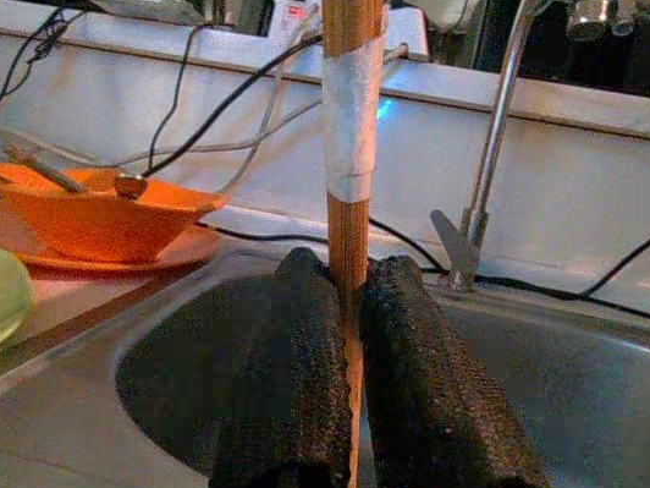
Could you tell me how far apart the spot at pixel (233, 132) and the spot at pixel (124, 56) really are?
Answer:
It's about 6.6 in.
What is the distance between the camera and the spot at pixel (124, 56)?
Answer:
About 22.7 in.
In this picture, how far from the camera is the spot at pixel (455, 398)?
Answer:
Estimated at 2.5 in.
